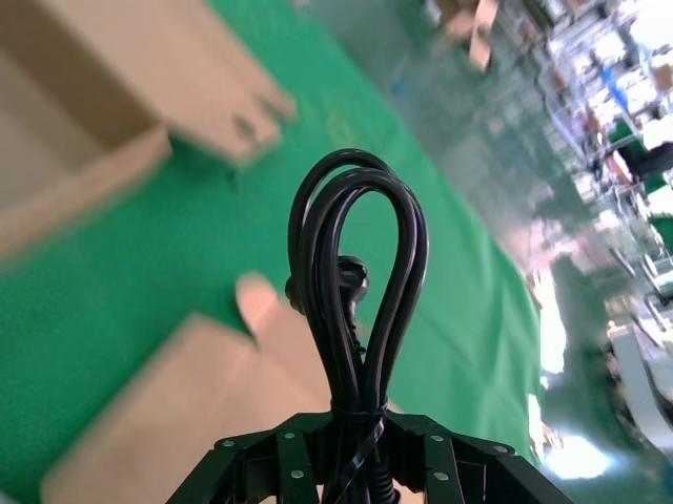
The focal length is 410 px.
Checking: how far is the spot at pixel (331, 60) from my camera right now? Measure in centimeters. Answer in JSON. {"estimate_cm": 55.9}
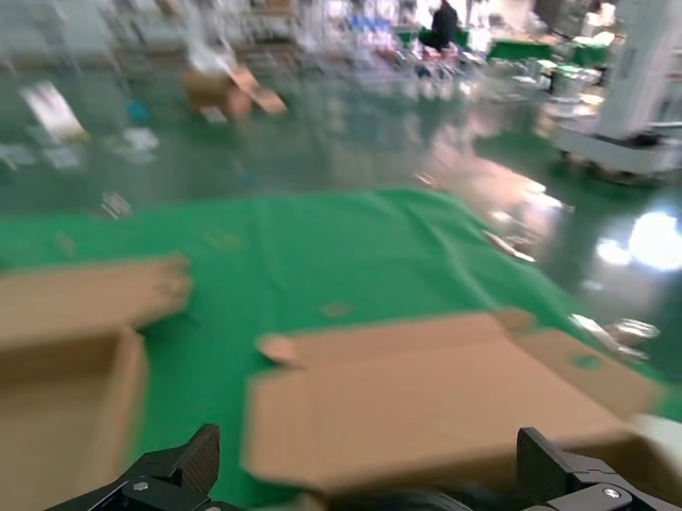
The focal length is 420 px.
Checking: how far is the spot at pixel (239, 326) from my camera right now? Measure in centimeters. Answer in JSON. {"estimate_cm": 48.5}
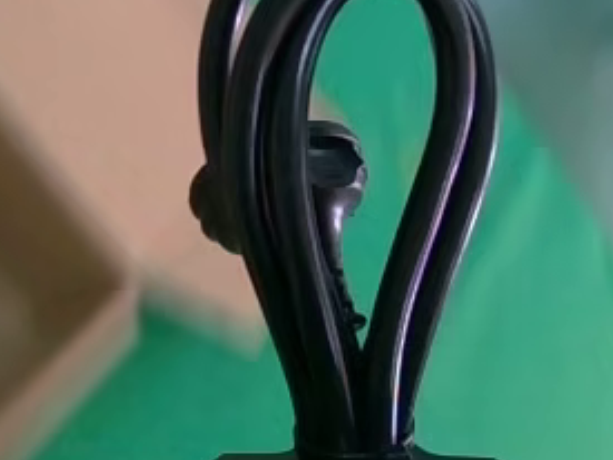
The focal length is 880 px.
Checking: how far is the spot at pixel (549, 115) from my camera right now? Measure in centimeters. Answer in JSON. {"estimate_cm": 245.5}
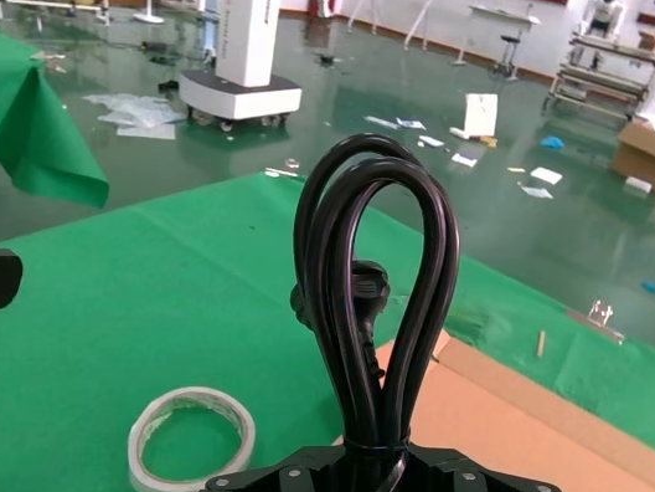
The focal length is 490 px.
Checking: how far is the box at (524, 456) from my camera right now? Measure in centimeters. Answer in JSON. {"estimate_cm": 39.8}
